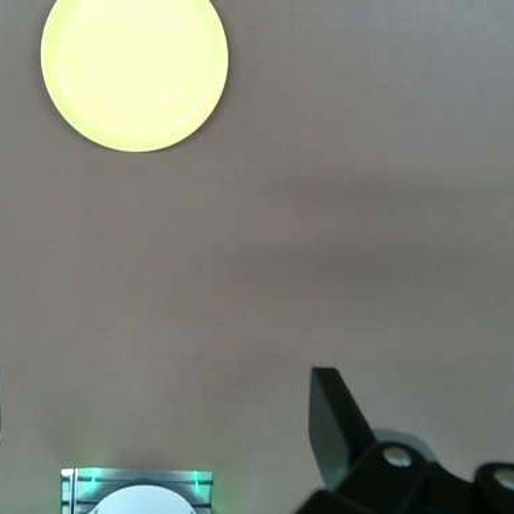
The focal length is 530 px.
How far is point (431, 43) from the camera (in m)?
0.55
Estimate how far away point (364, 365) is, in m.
0.66
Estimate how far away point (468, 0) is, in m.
0.54
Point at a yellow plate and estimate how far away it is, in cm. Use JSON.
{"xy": [134, 45], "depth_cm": 53.4}
